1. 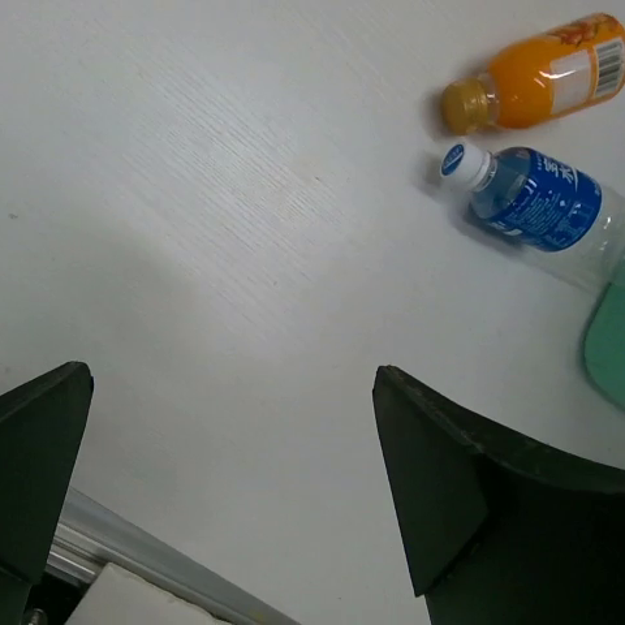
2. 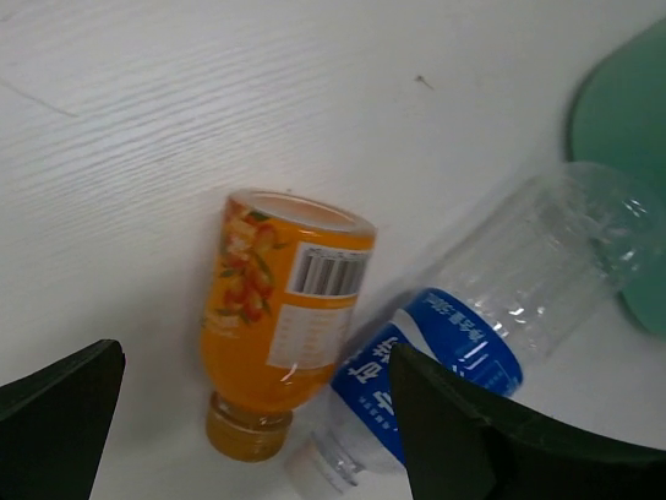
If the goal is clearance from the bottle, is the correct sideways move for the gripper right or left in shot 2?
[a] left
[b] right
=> a
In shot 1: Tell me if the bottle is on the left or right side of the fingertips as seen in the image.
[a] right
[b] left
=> a
